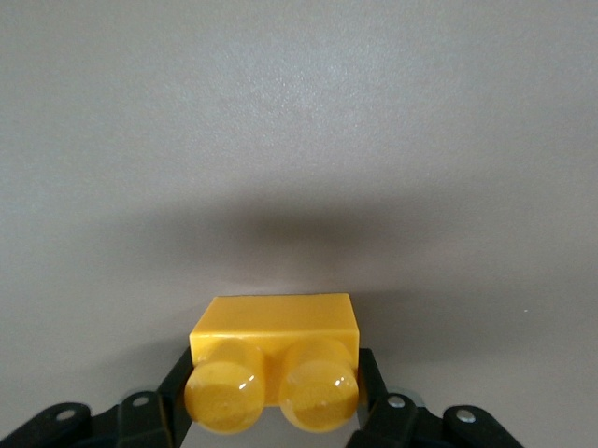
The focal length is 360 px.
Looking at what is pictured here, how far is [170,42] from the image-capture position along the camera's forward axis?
0.476ft

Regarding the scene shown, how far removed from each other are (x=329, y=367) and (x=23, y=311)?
0.14m

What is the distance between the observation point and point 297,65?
147mm

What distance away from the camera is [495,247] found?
0.528 feet

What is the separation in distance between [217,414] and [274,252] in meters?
0.07

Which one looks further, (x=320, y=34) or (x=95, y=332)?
(x=95, y=332)

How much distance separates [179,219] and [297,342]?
73 mm

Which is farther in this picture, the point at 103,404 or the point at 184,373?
the point at 103,404

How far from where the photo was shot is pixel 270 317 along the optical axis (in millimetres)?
143

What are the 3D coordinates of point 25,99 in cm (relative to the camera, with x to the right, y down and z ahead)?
(-11.4, -5.3, 14.9)

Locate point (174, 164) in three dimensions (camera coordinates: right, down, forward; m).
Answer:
(-0.054, -0.027, 0.154)

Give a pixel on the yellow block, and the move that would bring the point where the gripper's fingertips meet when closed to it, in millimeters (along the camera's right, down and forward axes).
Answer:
(274,359), offset (0, -14, -31)

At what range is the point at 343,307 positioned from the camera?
0.491 ft

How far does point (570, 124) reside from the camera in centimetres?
15.2

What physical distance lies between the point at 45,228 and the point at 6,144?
0.04m

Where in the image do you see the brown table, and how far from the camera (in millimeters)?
(299, 140), 152 millimeters

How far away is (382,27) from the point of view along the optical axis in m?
0.14

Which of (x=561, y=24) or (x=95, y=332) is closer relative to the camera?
(x=561, y=24)

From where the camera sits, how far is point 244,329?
0.442 feet
